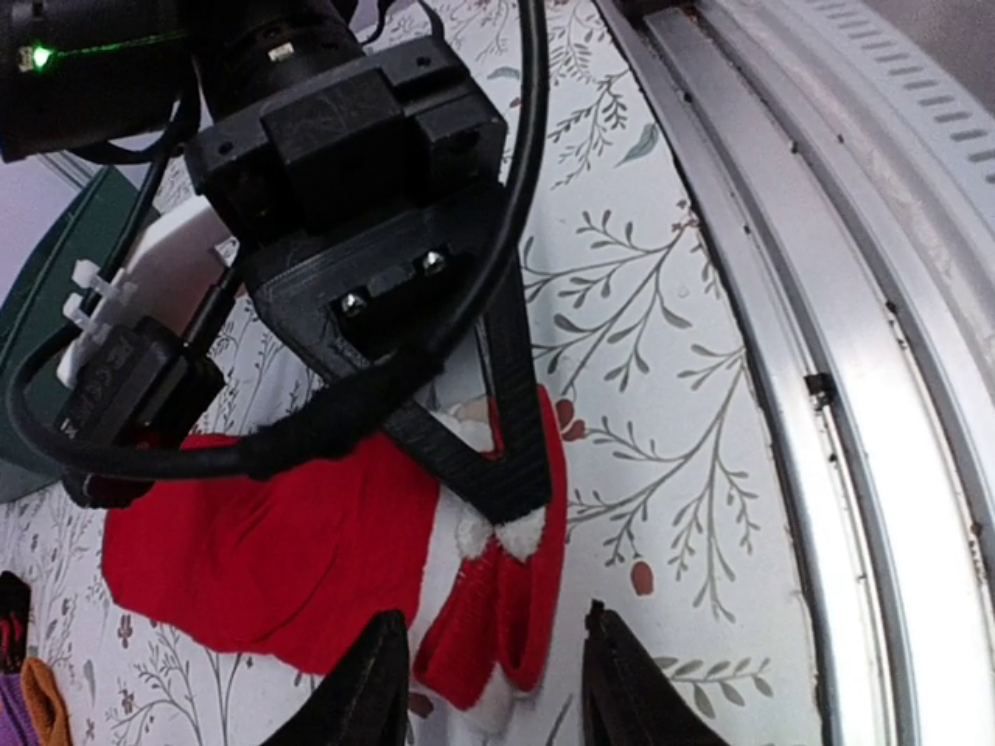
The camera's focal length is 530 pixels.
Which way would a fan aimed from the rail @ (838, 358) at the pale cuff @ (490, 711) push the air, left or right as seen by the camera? Left
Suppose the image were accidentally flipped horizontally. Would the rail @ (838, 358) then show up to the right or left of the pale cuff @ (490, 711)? Left
